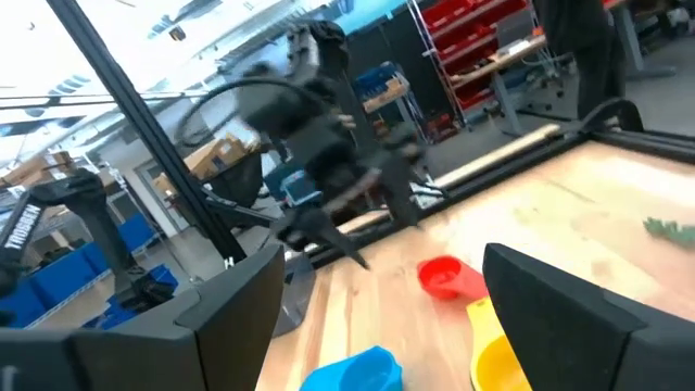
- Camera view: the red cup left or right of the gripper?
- right
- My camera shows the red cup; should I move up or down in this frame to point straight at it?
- down
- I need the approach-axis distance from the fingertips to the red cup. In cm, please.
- ~29.7 centimetres
